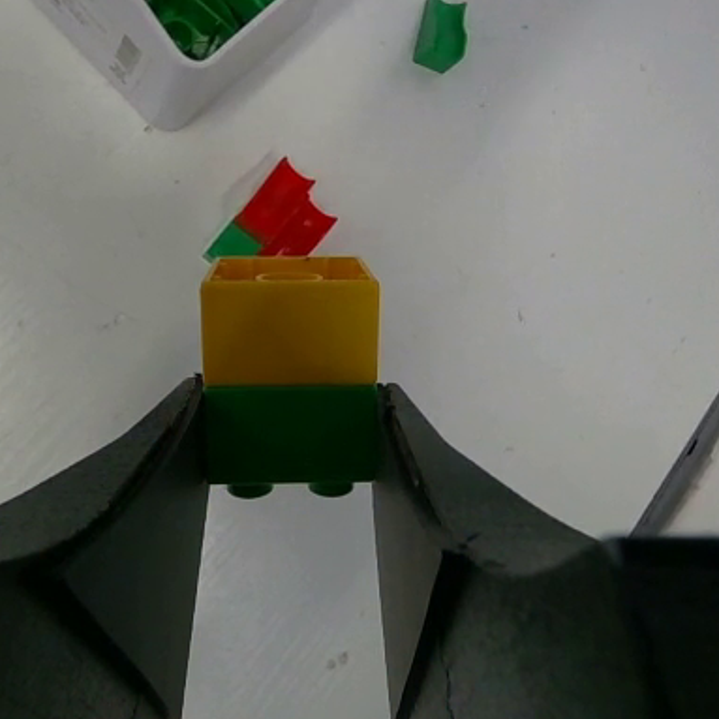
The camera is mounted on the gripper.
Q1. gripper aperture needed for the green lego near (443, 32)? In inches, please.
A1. 0.8

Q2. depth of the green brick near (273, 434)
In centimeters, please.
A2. 13.5

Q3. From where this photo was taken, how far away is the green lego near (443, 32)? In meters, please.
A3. 0.318

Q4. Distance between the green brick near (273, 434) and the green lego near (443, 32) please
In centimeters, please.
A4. 24.1

